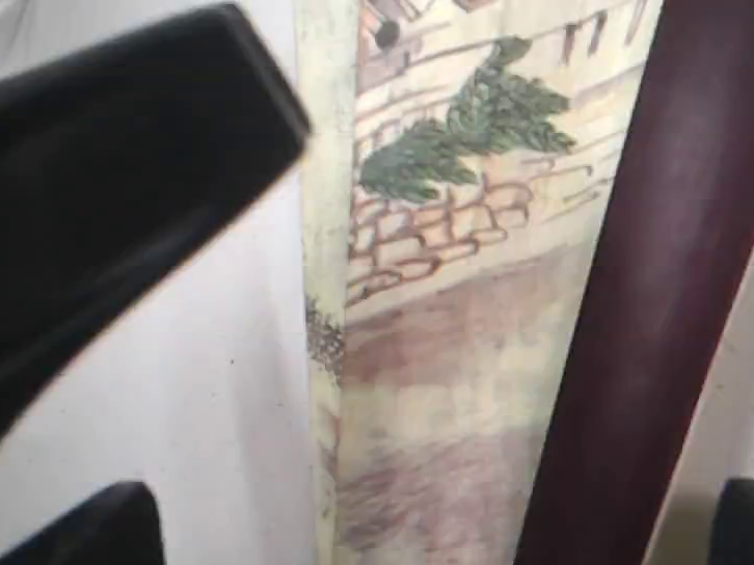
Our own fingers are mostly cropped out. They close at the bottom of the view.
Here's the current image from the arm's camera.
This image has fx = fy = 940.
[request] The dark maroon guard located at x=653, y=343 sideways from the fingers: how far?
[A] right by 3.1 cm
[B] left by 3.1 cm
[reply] A
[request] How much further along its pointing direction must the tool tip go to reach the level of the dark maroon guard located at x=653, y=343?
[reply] 1.7 cm
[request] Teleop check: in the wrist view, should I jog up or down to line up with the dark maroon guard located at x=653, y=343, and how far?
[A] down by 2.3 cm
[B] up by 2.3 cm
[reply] B
